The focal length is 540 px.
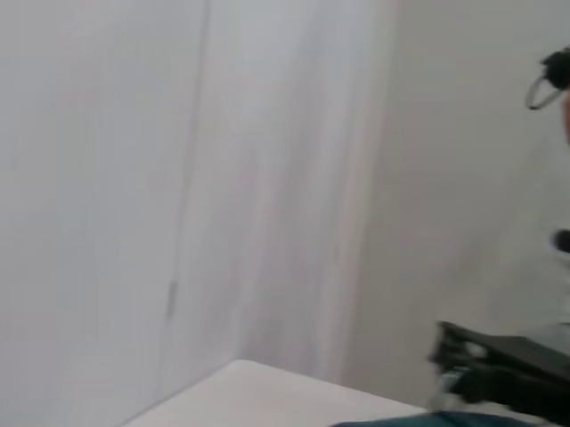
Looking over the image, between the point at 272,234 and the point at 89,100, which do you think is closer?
the point at 89,100

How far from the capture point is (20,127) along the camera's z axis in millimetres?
382

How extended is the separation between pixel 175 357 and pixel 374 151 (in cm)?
107.9

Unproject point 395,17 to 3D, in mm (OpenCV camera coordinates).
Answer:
(330, -563, 1544)

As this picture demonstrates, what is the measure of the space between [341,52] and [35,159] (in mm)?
800

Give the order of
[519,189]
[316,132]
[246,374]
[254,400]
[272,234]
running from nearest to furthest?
[254,400], [246,374], [272,234], [316,132], [519,189]

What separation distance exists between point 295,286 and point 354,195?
44.1 centimetres

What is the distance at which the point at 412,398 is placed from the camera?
5.169ft

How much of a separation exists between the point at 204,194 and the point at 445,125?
1.090 metres

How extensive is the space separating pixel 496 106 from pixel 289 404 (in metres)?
1.140

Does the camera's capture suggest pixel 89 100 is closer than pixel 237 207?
Yes

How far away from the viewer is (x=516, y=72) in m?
1.489

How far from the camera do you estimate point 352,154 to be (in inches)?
51.30

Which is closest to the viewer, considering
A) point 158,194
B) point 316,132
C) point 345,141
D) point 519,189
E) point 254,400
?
point 158,194

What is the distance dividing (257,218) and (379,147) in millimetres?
891

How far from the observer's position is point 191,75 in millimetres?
576

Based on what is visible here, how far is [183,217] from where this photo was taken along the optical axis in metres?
0.605

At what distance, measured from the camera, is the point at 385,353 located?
63.05 inches

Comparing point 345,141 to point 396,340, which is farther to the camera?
point 396,340

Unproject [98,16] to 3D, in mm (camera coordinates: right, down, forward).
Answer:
(-144, -159, 436)

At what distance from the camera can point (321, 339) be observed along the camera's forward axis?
4.271 feet

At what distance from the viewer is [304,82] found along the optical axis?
2.968ft

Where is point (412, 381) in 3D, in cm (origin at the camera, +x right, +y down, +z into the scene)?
(38.6, 47.7, 157.6)
